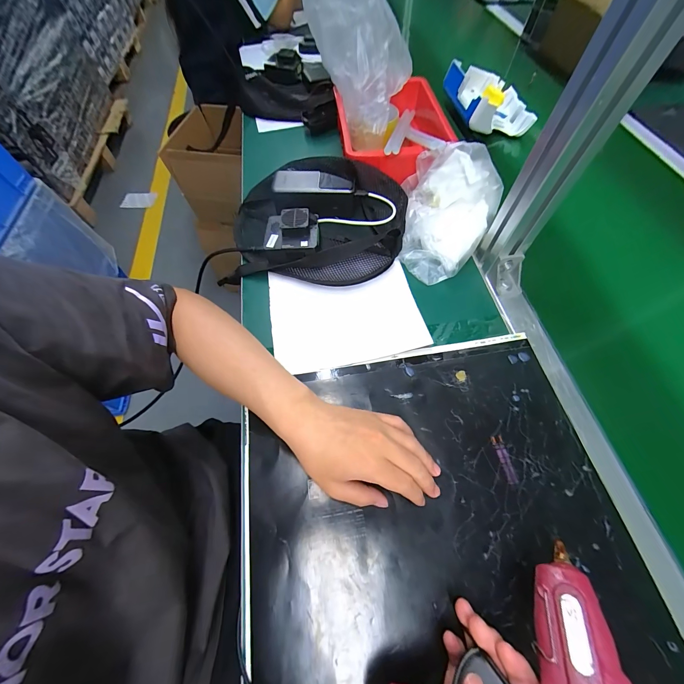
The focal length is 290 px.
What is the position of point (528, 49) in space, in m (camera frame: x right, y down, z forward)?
(0.530, -0.830, 0.838)

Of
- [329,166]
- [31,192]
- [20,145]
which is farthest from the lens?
[20,145]

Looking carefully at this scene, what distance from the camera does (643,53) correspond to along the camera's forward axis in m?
0.217

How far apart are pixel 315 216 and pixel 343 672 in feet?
1.651

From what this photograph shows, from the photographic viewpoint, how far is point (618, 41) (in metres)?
0.217

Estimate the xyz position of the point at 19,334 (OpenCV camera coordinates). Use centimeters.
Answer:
(-21.4, -0.5, 19.6)

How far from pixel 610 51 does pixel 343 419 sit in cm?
36.2

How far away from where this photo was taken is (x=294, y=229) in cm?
42.2

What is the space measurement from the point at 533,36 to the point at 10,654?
1413 millimetres

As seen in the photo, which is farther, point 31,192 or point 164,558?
point 31,192

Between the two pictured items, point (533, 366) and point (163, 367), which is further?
point (533, 366)

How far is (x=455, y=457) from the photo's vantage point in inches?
12.43

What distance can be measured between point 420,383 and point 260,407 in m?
0.186

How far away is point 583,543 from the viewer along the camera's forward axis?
27.7 centimetres

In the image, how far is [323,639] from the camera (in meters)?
0.248

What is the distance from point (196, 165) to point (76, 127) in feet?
4.817

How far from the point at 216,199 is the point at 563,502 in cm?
110.9

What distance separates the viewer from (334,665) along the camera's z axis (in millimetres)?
241

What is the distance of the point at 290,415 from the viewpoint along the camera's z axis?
28.0cm

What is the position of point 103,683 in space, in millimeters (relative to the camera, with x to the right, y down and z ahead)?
(-194, 278, 240)

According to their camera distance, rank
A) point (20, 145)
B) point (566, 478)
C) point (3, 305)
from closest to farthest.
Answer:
1. point (3, 305)
2. point (566, 478)
3. point (20, 145)

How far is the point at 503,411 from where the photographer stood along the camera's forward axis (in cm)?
33.7

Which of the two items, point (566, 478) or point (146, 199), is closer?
point (566, 478)
